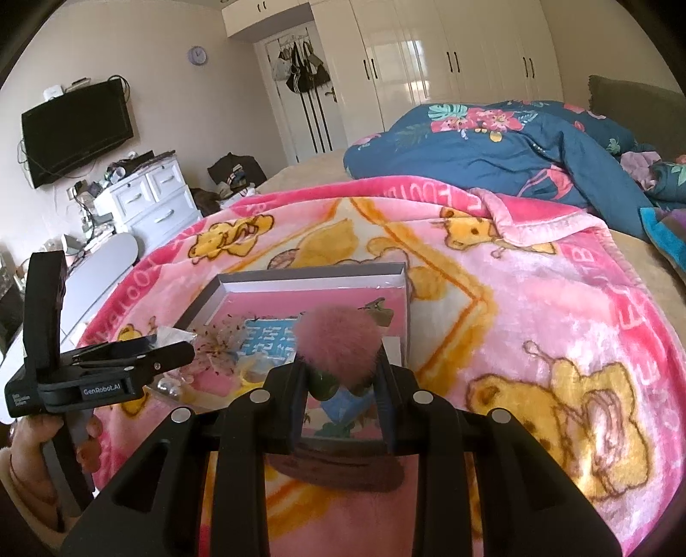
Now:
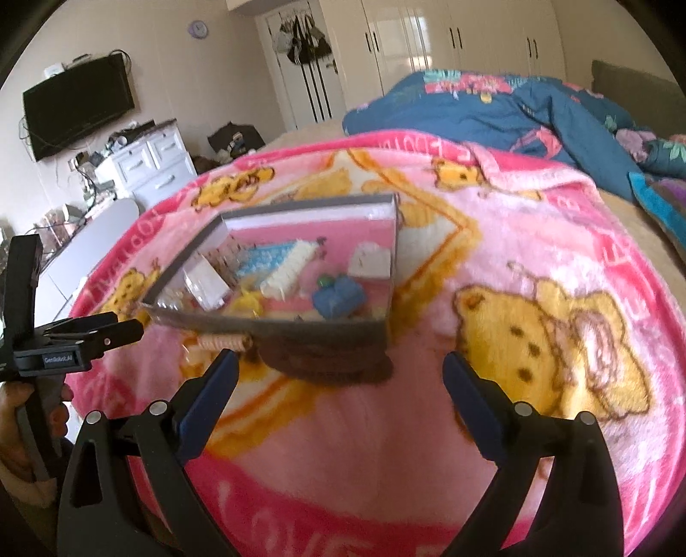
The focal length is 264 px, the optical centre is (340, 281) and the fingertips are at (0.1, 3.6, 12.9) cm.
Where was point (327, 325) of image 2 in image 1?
[336, 433]
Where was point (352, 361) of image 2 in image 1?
[363, 473]
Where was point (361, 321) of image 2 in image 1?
[371, 434]
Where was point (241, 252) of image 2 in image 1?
[240, 332]
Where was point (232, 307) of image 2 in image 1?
[234, 399]
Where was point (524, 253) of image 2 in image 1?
[540, 328]
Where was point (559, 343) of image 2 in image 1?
[570, 434]
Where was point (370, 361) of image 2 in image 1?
[381, 472]
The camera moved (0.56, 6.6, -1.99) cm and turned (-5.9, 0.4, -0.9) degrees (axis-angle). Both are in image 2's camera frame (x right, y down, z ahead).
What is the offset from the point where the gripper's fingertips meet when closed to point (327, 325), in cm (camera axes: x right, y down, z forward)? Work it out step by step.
Match in image 1: (336, 433)
Lens distortion: too large to triangulate
Depth by eye ~ 20.0 cm
Right of the camera = (x - centre x) * depth / focal length = (327 - 340) * 20.0 / 264 = -1.0 cm
Down from the camera = (y - centre y) * depth / focal length = (325 - 281) * 20.0 / 264 = 3.3 cm
Offset = (right, down, depth) - fingertips = (-1.0, 3.3, 20.0) - (0.1, 3.6, 12.9) = (-1.1, -0.3, 7.1) cm
Between the fingers? no
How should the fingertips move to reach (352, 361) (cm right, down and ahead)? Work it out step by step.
Match in image 1: (363, 473)
Lens distortion: too large to triangulate
Depth by eye ~ 19.7 cm
Right of the camera ~ 0.9 cm
Down from the camera ~ 6.2 cm
Offset = (right, down, depth) - fingertips = (0.9, 6.2, 19.7) - (0.1, 3.6, 12.9) = (0.8, 2.6, 6.8) cm
Between the fingers? no
